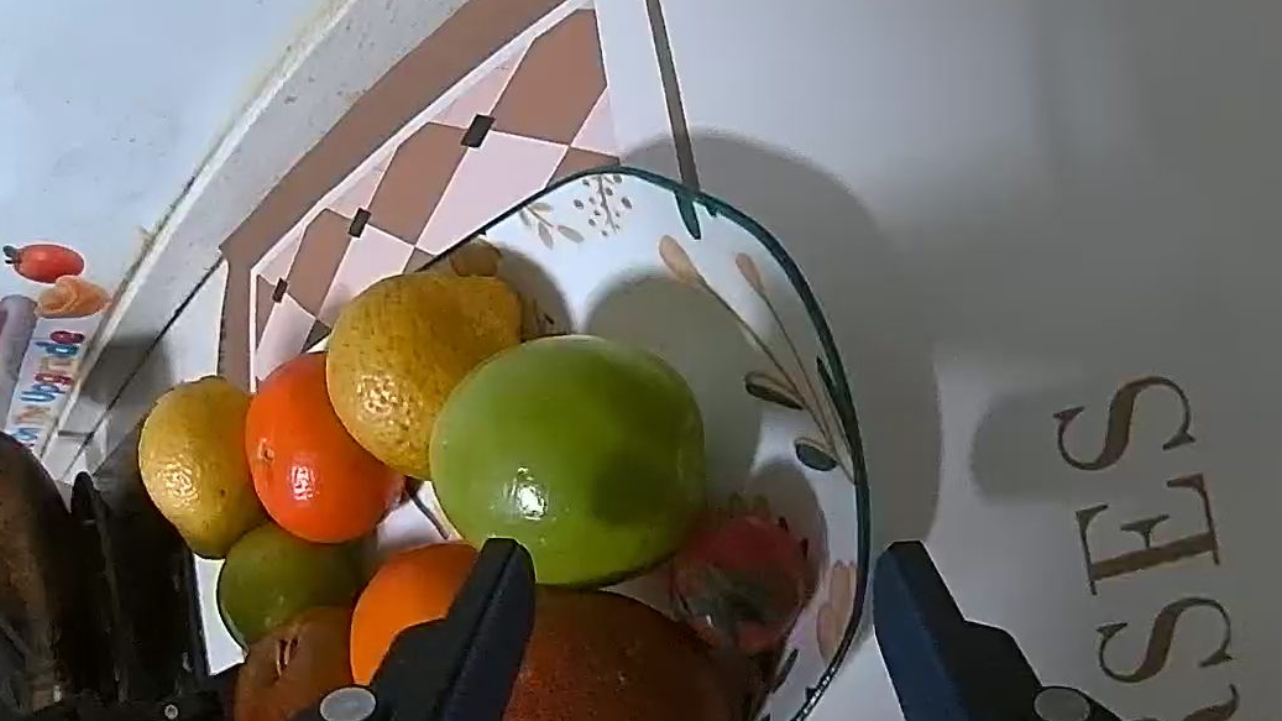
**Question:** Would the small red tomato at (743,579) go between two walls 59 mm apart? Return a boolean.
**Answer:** true

